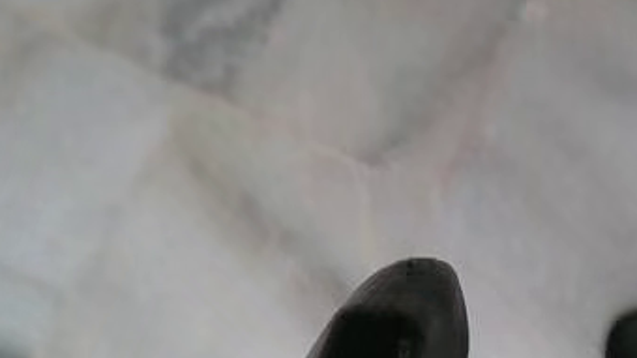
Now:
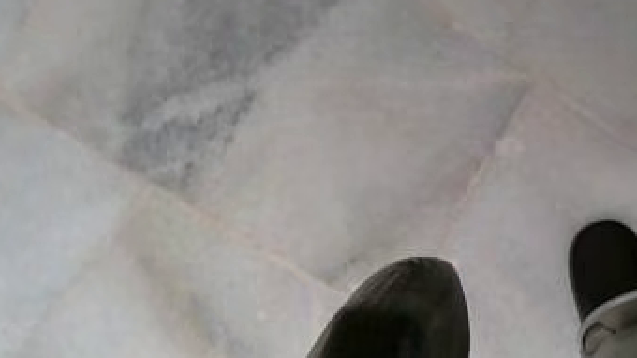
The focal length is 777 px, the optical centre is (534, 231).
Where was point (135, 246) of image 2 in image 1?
[186, 153]
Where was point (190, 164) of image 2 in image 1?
[230, 67]
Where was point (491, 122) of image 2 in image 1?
out of view
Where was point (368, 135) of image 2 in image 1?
[395, 18]
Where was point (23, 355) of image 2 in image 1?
[91, 271]
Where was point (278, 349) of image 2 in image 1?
[329, 236]
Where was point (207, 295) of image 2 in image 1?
[257, 192]
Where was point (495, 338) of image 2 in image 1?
[539, 199]
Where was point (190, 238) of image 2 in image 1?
[236, 139]
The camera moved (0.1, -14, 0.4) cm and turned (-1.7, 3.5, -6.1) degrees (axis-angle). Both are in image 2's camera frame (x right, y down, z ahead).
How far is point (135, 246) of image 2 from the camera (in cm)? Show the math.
In image 1: (186, 153)
Lens distortion: small
Without the rotation = (186, 153) rotated by (1.7, -3.5, 6.1) degrees = (138, 87)
Shift in y = 87 - 246 = -159 px
Pixels from centre = 87 - 231 = -144 px
Depth = (focal length · move down - pixels from centre · move ahead) / shift = (777 · (-14) - (-144) · 0.4) / (-159) = (-10878 - (-57.6)) / (-159) = -10820.4 / (-159) = 68.1 cm
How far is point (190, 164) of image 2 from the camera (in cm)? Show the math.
In image 1: (230, 67)
Lens distortion: small
Without the rotation = (230, 67) rotated by (1.7, -3.5, 6.1) degrees = (193, 3)
Shift in y = 3 - 164 = -161 px
Pixels from centre = 3 - 231 = -228 px
Depth = (focal length · move down - pixels from centre · move ahead) / shift = (777 · (-14) - (-228) · 0.4) / (-161) = (-10878 - (-91.2)) / (-161) = -10786.8 / (-161) = 67.0 cm
